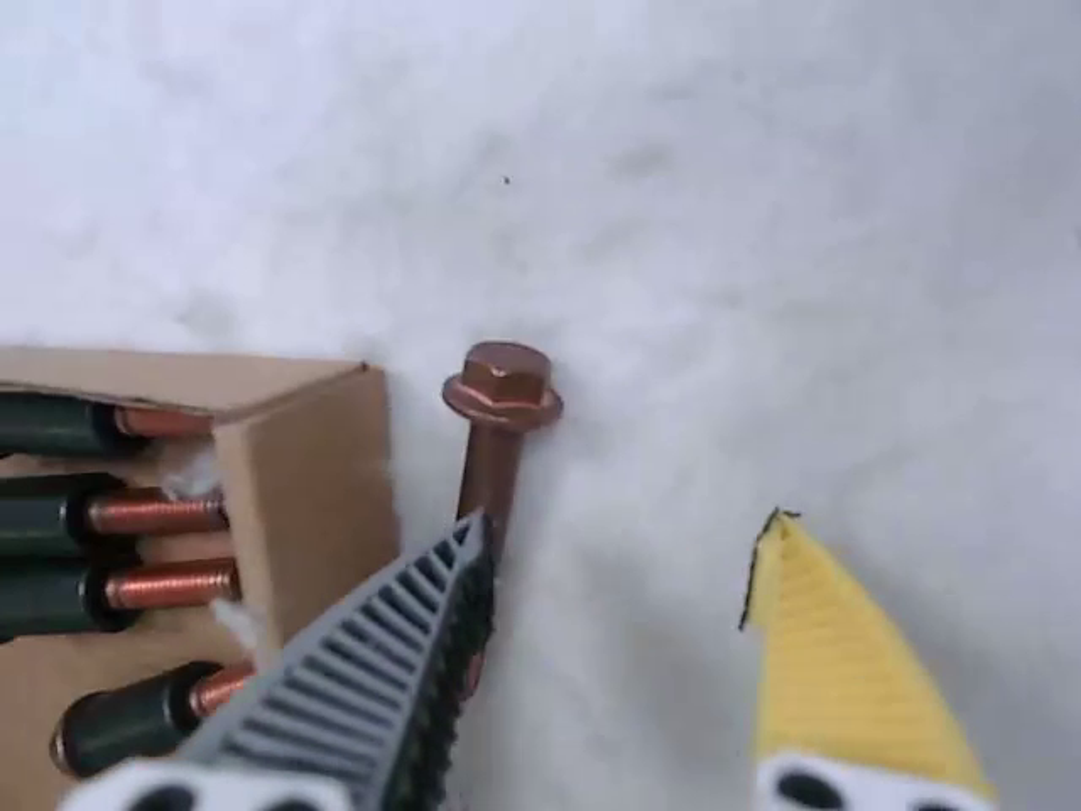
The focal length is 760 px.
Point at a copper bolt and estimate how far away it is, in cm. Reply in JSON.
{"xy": [193, 582], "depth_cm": 17.9}
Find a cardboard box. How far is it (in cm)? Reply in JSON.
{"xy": [301, 440], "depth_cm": 14.4}
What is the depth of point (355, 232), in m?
0.171
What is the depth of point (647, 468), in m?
0.163
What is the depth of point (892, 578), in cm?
15.2
